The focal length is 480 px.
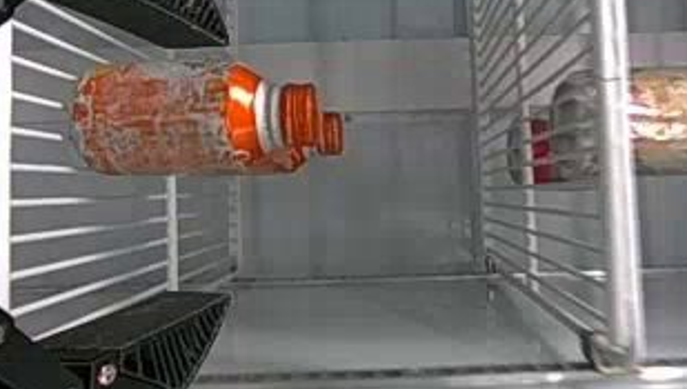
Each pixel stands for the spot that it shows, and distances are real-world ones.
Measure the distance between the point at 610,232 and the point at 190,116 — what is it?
0.22m

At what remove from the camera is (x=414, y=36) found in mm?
565

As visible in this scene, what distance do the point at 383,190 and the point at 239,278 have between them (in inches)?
7.39

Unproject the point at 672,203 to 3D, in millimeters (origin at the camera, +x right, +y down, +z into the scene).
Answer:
(388, 12, 531)

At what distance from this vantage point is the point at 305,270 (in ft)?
1.86

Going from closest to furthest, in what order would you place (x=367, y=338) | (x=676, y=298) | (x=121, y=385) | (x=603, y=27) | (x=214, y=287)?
(x=121, y=385) < (x=603, y=27) < (x=367, y=338) < (x=676, y=298) < (x=214, y=287)

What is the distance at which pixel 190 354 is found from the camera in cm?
16.1

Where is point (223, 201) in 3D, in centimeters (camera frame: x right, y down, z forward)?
(-13.0, 0.6, 54.8)

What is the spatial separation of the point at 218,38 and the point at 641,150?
8.98 inches

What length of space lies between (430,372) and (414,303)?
16.8 cm

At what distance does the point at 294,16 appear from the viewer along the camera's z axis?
577 millimetres

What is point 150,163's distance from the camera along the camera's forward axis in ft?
0.91

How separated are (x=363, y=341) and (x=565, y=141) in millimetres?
182

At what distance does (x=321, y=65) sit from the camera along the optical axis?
0.56 m

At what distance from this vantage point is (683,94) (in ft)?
0.81

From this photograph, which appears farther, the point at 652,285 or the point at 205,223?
the point at 205,223

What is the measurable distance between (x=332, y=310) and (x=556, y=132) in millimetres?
235

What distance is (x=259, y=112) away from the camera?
0.890ft

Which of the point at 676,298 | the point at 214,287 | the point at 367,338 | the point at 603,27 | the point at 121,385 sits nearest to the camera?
the point at 121,385

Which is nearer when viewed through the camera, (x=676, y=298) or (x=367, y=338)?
(x=367, y=338)

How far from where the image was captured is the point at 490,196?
53.9cm

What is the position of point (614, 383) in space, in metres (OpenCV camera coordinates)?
(0.136, 0.095, 0.234)
